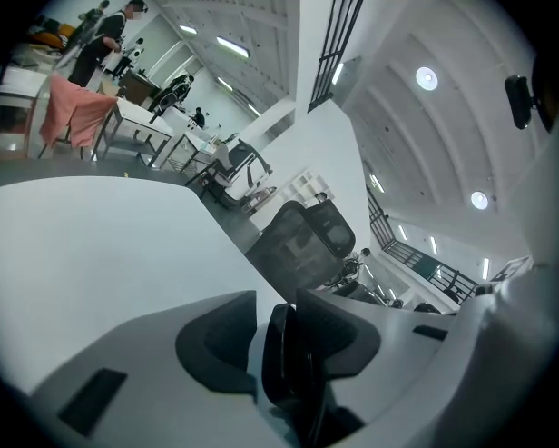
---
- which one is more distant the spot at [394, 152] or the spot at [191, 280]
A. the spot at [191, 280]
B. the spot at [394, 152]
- B. the spot at [394, 152]
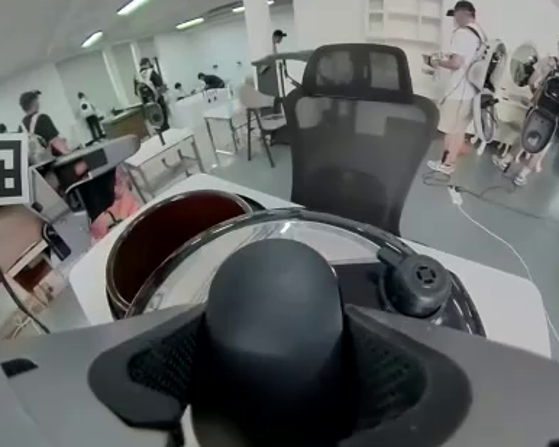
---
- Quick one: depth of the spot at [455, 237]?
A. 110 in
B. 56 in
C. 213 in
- B. 56 in
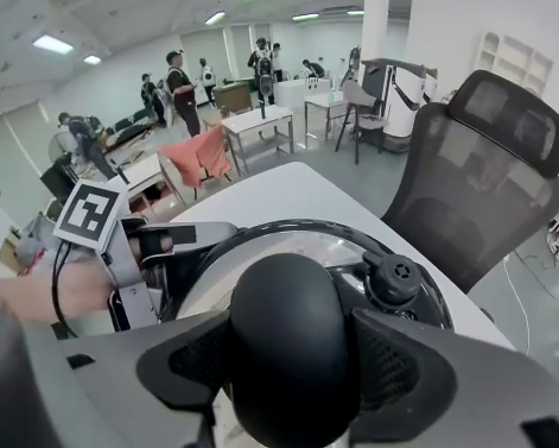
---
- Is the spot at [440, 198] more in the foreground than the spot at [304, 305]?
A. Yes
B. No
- B. No
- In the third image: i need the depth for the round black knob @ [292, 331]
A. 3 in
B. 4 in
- A. 3 in
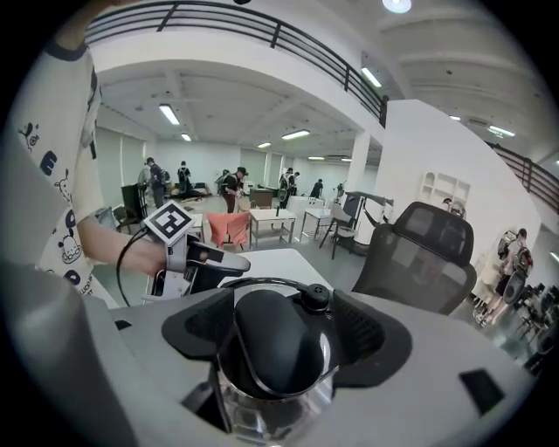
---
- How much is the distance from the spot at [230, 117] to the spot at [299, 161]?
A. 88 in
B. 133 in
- B. 133 in
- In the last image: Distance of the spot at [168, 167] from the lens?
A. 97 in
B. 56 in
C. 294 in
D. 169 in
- D. 169 in
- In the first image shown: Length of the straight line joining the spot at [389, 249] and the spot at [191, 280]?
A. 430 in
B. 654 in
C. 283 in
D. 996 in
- C. 283 in
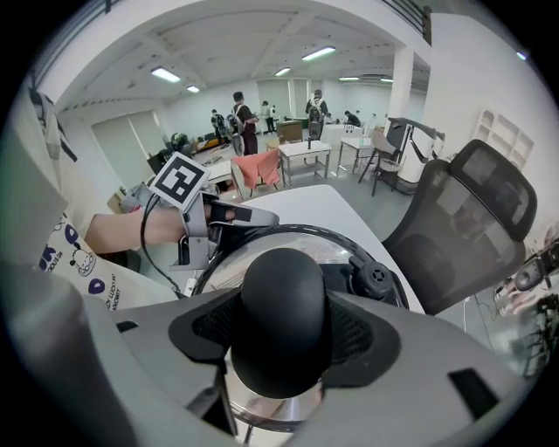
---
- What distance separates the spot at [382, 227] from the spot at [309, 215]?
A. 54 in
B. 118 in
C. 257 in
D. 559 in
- A. 54 in
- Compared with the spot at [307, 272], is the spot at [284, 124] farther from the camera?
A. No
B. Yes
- B. Yes
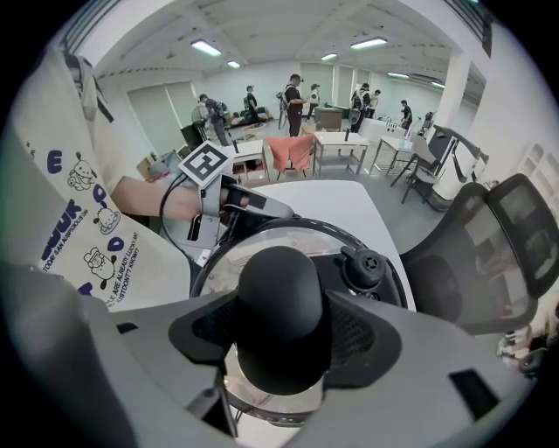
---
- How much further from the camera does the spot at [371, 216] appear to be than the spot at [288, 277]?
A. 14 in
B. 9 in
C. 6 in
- A. 14 in
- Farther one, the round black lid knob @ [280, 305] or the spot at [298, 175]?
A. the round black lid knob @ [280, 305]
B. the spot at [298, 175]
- B. the spot at [298, 175]
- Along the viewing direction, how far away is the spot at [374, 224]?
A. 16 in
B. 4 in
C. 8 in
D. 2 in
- A. 16 in
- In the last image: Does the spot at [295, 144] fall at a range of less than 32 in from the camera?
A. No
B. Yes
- A. No
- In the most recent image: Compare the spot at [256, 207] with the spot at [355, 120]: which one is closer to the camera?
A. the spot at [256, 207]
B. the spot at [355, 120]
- A. the spot at [256, 207]
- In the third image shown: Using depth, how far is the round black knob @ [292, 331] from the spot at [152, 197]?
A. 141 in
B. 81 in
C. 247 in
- B. 81 in
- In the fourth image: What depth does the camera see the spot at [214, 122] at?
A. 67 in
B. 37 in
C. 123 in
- C. 123 in
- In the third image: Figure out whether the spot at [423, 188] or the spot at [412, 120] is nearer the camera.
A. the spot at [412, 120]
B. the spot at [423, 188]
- B. the spot at [423, 188]
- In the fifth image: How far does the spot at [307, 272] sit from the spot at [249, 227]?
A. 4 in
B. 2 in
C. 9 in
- A. 4 in
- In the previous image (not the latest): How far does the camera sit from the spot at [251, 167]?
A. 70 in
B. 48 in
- A. 70 in
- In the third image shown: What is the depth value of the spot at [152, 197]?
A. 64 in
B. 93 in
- A. 64 in
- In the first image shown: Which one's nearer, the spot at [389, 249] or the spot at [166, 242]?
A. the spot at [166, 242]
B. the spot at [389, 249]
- A. the spot at [166, 242]
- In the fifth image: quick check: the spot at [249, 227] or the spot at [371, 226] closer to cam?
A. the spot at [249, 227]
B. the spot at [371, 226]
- A. the spot at [249, 227]
